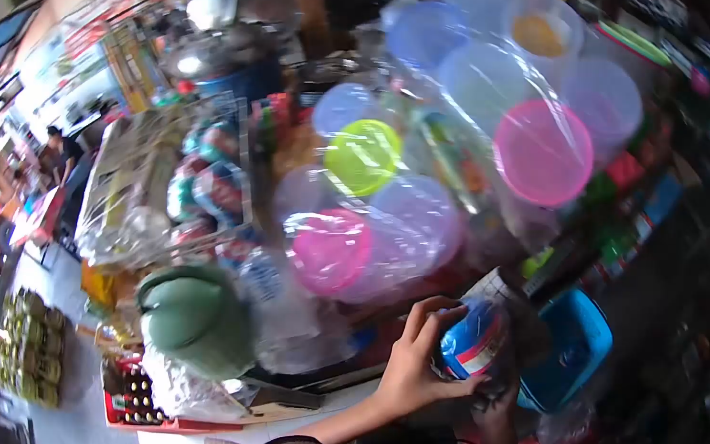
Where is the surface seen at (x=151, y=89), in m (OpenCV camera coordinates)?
(-1.191, -0.773, 1.284)

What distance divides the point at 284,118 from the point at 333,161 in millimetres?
213

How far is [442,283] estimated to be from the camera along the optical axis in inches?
18.51

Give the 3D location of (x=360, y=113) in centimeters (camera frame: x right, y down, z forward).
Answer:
(1.1, -19.6, 50.7)

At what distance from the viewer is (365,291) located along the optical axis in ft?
1.258

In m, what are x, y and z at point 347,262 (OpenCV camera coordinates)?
(-0.009, 0.053, 0.384)

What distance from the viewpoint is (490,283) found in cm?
29.2

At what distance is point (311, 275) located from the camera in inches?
15.70

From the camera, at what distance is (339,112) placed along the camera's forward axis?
1.686 ft

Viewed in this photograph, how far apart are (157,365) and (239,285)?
559 mm

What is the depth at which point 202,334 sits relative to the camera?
0.290m

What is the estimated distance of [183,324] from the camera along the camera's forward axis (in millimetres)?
287

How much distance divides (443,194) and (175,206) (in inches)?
17.44

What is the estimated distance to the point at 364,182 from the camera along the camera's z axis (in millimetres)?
412

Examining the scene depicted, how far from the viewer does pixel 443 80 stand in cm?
43.6
